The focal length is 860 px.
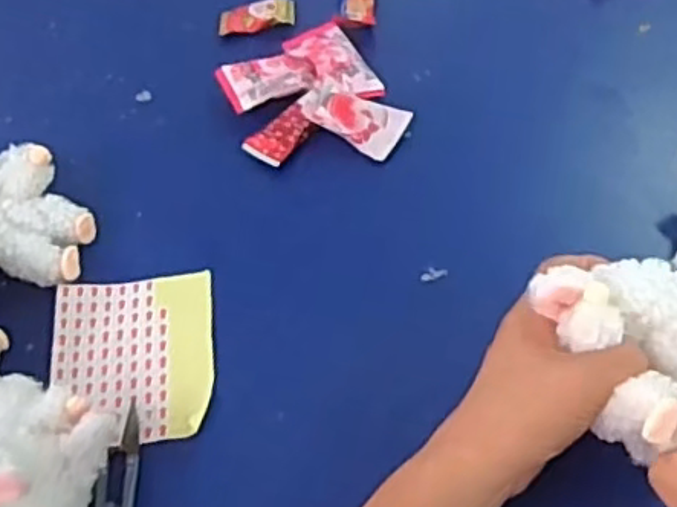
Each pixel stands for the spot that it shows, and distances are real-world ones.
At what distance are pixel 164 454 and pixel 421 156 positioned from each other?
0.28m

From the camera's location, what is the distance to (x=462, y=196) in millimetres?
607

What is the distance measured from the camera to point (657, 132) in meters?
0.63

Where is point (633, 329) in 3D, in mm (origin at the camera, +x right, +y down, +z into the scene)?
(151, 39, 436)

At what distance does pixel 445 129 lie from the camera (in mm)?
648

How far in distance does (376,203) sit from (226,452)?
206 millimetres

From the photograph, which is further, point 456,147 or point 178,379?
point 456,147

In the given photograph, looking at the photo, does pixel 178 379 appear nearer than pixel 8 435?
No

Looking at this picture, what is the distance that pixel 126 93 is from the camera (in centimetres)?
70.0

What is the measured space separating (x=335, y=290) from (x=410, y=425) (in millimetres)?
108

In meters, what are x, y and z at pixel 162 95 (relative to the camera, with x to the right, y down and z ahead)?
(-0.140, -0.127, 0.696)

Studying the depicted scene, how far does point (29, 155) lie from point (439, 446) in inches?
13.77

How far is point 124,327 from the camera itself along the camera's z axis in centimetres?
56.2

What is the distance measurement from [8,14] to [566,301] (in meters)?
0.59

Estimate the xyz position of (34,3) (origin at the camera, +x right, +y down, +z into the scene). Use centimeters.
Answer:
(-27.4, -22.5, 78.7)

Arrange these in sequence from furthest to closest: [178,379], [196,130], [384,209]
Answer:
1. [196,130]
2. [384,209]
3. [178,379]

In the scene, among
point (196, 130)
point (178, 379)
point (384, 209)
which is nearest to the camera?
point (178, 379)

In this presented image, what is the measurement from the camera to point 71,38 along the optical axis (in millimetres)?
750

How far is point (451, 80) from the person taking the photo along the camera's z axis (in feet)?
2.25

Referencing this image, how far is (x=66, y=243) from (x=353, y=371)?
21.6cm

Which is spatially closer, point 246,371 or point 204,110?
point 246,371

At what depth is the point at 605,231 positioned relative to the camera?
575mm

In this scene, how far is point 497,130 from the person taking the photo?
644 millimetres
